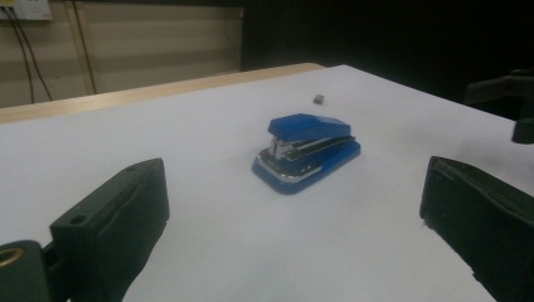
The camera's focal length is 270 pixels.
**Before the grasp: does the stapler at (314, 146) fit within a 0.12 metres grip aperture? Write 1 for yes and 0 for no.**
1

